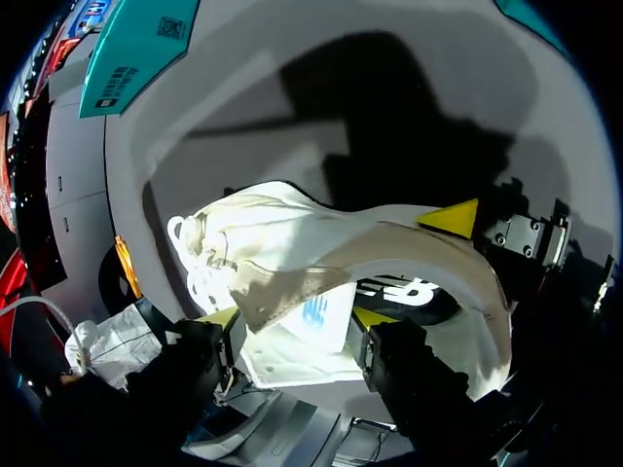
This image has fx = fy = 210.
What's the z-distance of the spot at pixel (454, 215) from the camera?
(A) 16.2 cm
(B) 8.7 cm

(B)

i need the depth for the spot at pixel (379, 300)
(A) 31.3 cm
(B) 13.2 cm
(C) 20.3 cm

(B)

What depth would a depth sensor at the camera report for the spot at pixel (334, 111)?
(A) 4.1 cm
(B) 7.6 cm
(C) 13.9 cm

(C)

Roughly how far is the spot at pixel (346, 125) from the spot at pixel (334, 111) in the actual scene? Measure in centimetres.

1.5 cm

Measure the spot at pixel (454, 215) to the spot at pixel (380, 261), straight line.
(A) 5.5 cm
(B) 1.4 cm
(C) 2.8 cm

(A)

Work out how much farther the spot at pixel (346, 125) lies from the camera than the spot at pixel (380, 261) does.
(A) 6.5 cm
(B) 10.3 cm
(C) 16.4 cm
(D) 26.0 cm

(A)

